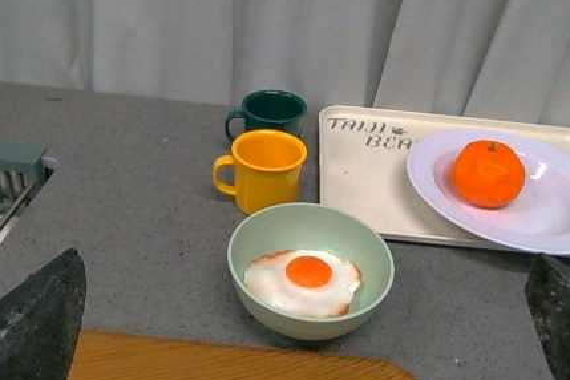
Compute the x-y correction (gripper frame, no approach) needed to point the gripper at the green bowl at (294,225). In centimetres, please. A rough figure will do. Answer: 3 centimetres to the right, 22 centimetres down
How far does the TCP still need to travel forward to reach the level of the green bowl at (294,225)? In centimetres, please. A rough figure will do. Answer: 32 centimetres
